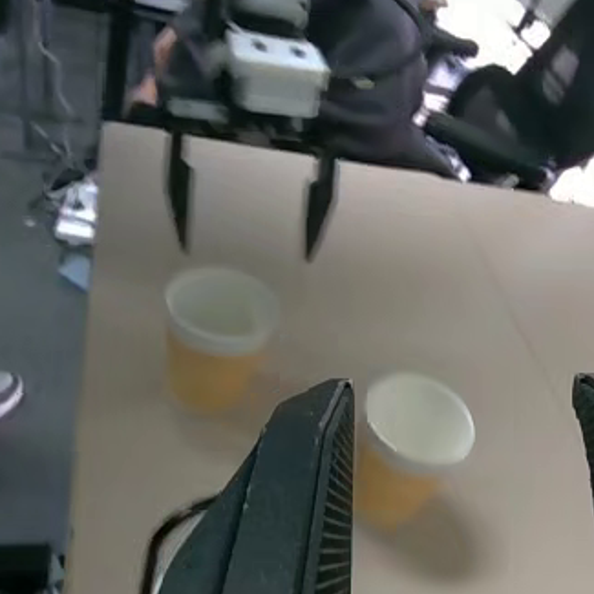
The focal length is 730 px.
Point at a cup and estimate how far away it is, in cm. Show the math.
Pixel: (223, 313)
Opposite edges: (221, 267), (224, 407)
Apparent size = √((224 − 221)² + (407 − 267)²) = 140 px
True size ≈ 9.8 cm
Distance = focal length × true size ÷ apparent size = 730 × 9.8 ÷ 140 = 51.1 cm
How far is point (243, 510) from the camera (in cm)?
7.0
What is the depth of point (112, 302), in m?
0.551
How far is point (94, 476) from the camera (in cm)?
44.2
